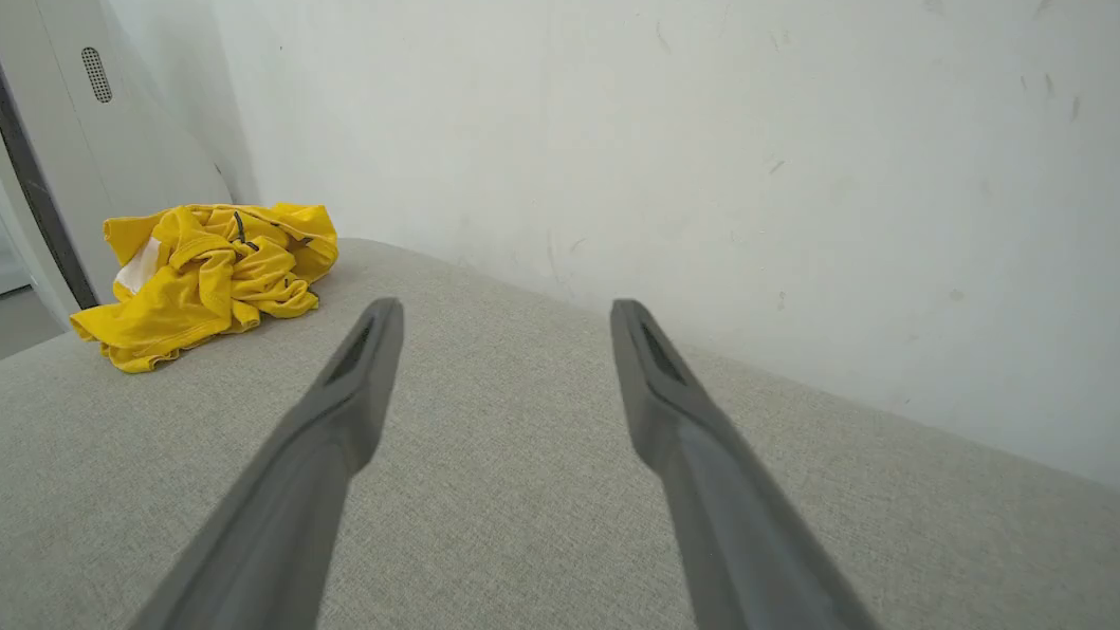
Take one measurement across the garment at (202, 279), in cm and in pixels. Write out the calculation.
True size ≈ 11.5 cm
Endpoints: (190, 205), (213, 338)
Apparent size = √((213 - 190)² + (338 - 205)²) = 135 px
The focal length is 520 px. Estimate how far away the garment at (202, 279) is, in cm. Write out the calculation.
Depth = focal length · true size / apparent size = 520 · 11.5 / 135 = 44.3 cm
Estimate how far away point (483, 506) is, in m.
0.262
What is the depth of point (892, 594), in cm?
22.1
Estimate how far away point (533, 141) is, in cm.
61.7
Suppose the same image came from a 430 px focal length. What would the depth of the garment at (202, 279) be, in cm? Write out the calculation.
Depth = focal length · true size / apparent size = 430 · 11.5 / 135 = 36.6 cm
